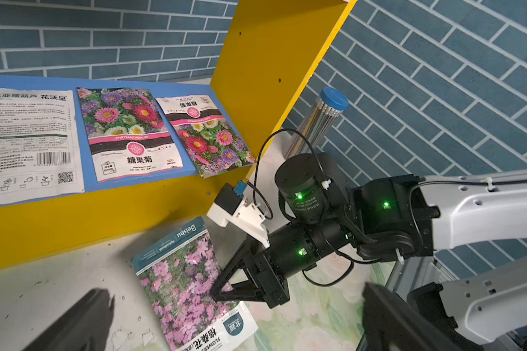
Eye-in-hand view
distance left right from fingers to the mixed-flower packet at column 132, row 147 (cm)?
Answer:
14.4 centimeters left
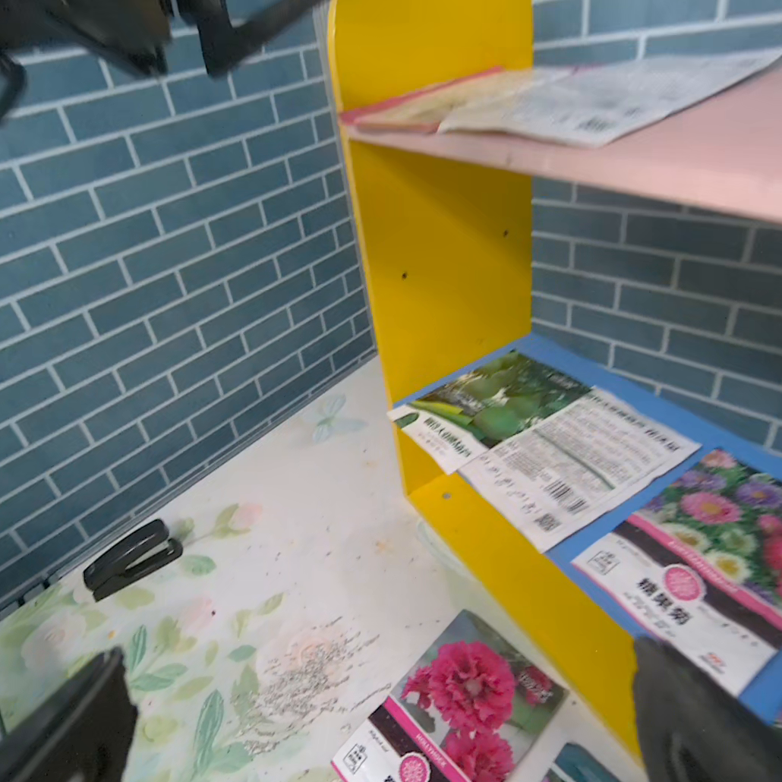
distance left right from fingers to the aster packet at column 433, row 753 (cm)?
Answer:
5.2 centimeters right
